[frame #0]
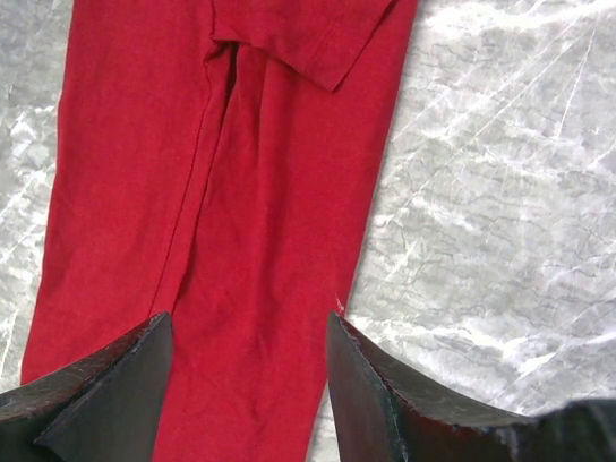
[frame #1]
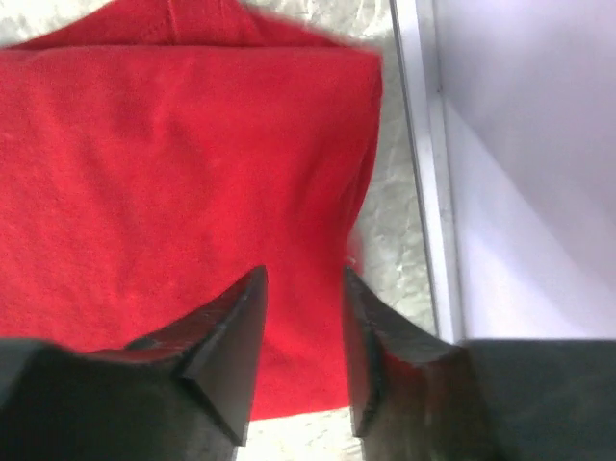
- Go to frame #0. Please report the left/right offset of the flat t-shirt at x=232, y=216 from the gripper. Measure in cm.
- About 1.6 cm to the left.
